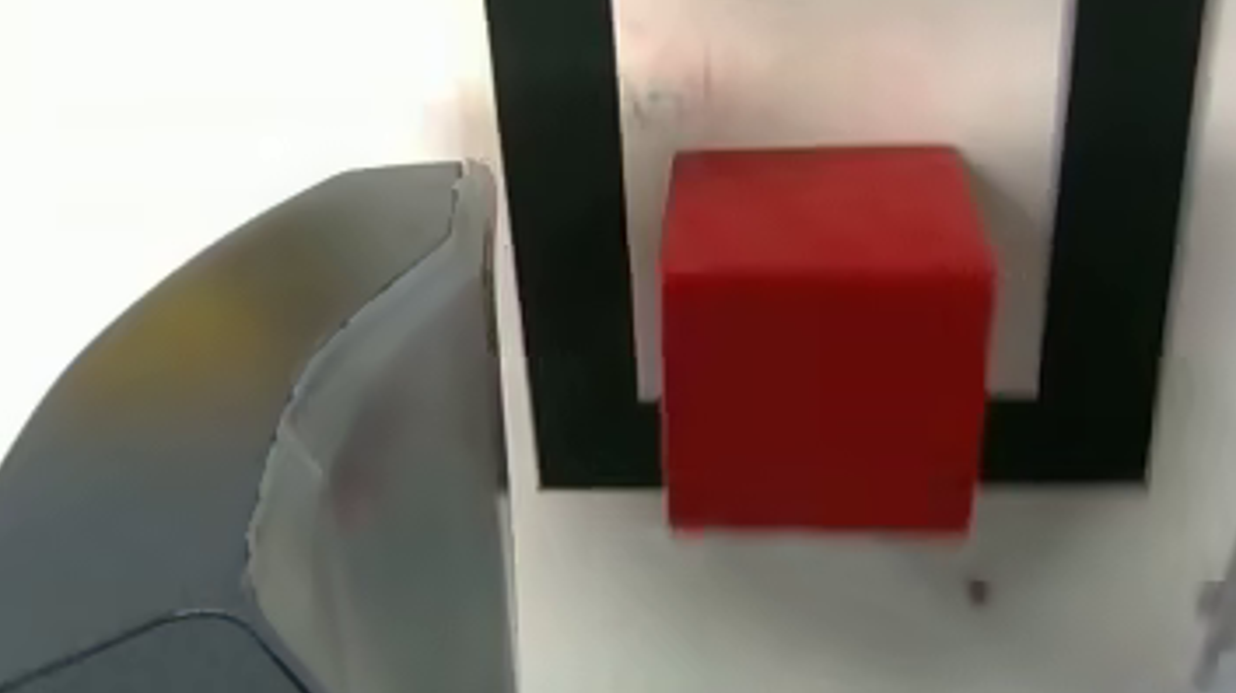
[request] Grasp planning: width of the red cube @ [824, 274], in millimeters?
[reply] 39mm.
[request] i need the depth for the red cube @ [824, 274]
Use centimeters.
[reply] 17cm.
